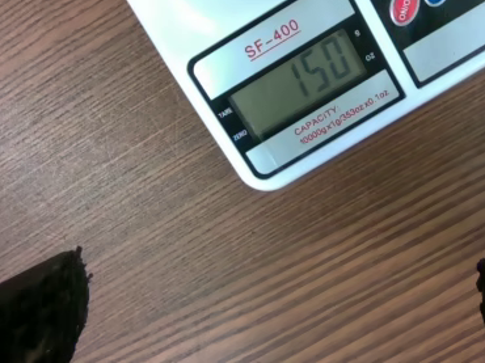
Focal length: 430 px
Please estimate how far the display at (300, 83) lies ahead of the gripper tips along its pointing axis. Give it in m. 0.085 meters
In this image, is the scale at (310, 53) less than 0.06 meters from the tips of the fingers? Yes or no? no
Q: Based on the wrist camera image, which vertical direction must the end effector shift to point directly at the display at (300, 83)? up
lateral offset of the display at (300, 83) from the gripper fingers, in m? right: 0.003 meters
